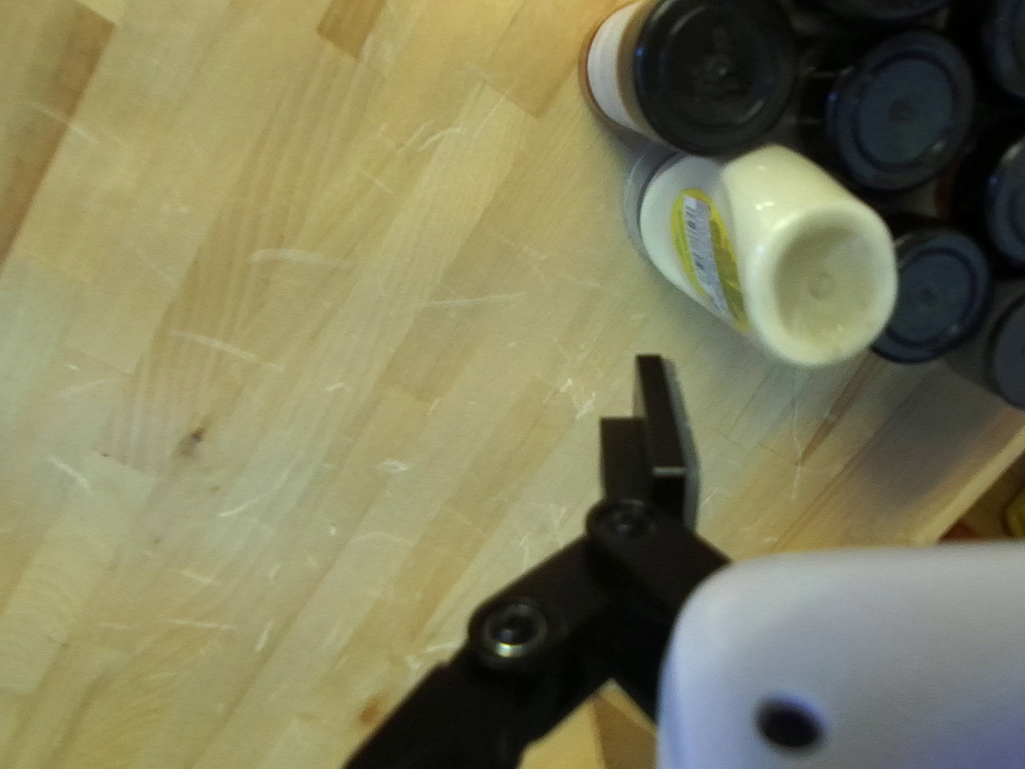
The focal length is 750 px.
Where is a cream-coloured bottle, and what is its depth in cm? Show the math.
Location: (822, 278)
Edges: (720, 318), (825, 171)
Apparent size = √((825 − 720)² + (318 − 171)²) = 181 px
True size ≈ 4.8 cm
Distance from the camera = focal length × true size / apparent size = 750 × 4.8 / 181 = 19.9 cm
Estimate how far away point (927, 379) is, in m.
0.361
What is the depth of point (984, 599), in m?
0.082
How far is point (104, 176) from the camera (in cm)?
27.8
